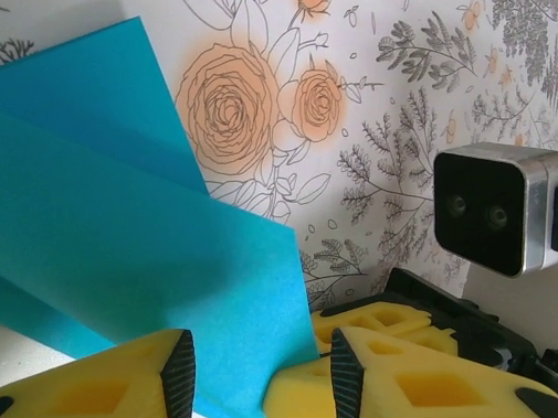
* **the spot at (108,141) or the spot at (386,114) nearer camera:** The spot at (108,141).
* **the spot at (445,277) depth estimate:** 275 millimetres.
* **distance between the spot at (488,258) and the spot at (554,98):** 312 millimetres.
* **farthest of the spot at (488,258) and the spot at (513,106):** The spot at (513,106).
* **lens-to-spot at (554,98) distance:** 395 millimetres.
* **estimated 3D distance, the spot at (445,277) to the spot at (513,106):** 141 millimetres.
* **camera depth of the spot at (61,134):** 90 millimetres.
